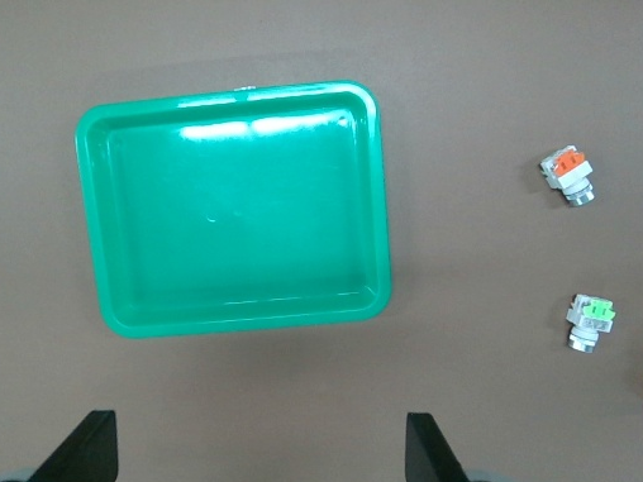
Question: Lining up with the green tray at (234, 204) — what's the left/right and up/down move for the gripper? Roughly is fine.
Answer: It needs 6 cm to the left and 7 cm up.

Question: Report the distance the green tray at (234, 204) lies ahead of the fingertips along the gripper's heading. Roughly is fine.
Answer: 41 cm from the fingertips.

